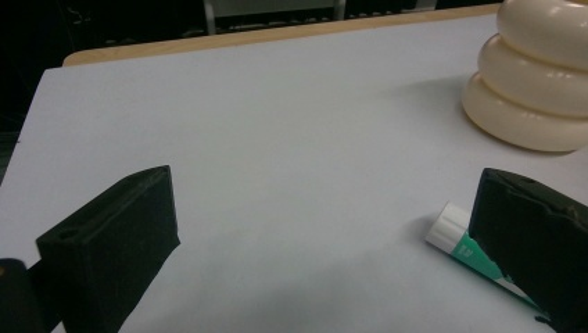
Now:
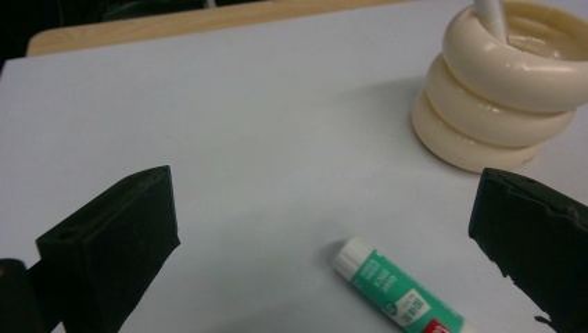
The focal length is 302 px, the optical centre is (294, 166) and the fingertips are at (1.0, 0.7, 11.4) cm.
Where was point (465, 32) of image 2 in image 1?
[526, 2]
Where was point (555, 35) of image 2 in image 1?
out of view
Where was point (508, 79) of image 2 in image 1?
[585, 38]
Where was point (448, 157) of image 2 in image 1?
[512, 138]
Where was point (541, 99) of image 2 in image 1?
out of view
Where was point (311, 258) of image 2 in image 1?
[397, 235]
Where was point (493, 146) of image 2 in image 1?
[567, 118]
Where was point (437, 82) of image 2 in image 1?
[494, 60]
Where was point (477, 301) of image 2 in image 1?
out of view
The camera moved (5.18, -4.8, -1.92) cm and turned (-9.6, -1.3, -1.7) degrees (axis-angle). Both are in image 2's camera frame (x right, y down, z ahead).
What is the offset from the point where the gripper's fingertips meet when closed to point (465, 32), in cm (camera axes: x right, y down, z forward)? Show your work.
Match in image 1: (526, 2)
Lens distortion: small
Without the rotation = (526, 2) rotated by (9.6, 1.3, 1.7) degrees = (571, -67)
Shift in x = 571 - 465 = 106 px
Pixels from centre = 571 - 294 = 277 px
Depth = (focal length * move right - pixels from centre * move ahead) / shift = (302 * 5.18 - 277 * (-1.92)) / 106 = (1564.36 - (-531.84)) / 106 = 2096.2 / 106 = 19.8 cm
Right of the camera ≈ 11.4 cm
Down from the camera ≈ -8.8 cm
From the fingertips = (right, down, depth) - fingertips = (11.4, -8.8, 19.8) - (1.0, 0.7, 11.4) = (10.4, -9.5, 8.4) cm
Would the fingertips close on that exact spot? no
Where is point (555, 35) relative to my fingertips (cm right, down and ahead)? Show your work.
Match in image 1: out of view, so can't triangulate
Depth by eye ≈ 21.8 cm
Right of the camera ≈ 19.0 cm
Down from the camera ≈ -9.6 cm
From the fingertips = (right, down, depth) - fingertips = (19.0, -9.6, 21.8) - (1.0, 0.7, 11.4) = (18.0, -10.3, 10.4) cm
Would the fingertips close on that exact spot? no
